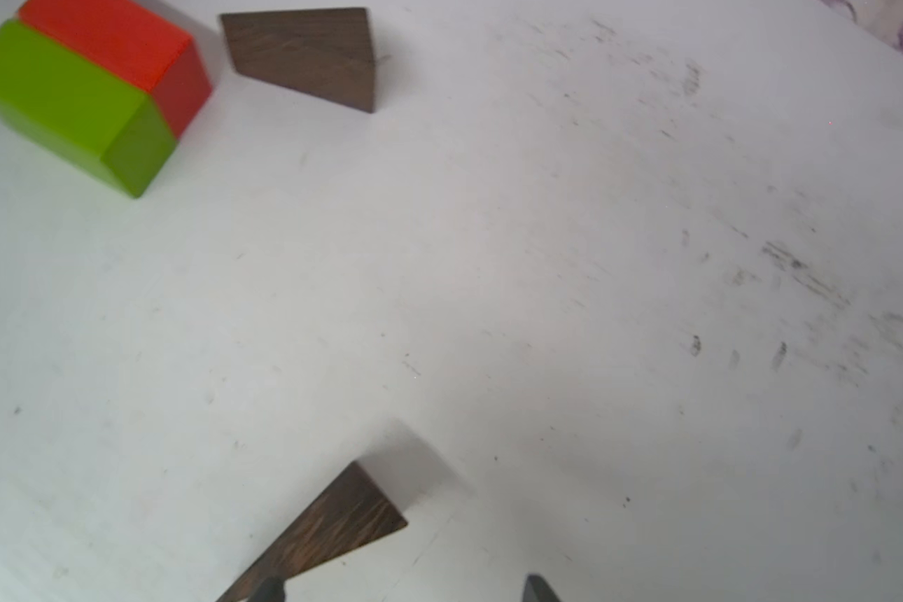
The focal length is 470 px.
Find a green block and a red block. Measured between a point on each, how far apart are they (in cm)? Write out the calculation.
Green block: pixel (96, 120), depth ~ 16.9 cm
Red block: pixel (73, 9), depth ~ 17.8 cm
Gap across the image ~ 4.5 cm
Depth gap = 17.8 - 16.9 = 0.9 cm
Total distance = sqrt(gap across the image**2 + depth gap**2) = sqrt(4.5**2 + 0.9**2) = 4.6 cm
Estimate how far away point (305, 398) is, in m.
0.182
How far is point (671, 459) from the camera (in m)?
0.191
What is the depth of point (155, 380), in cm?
17.8
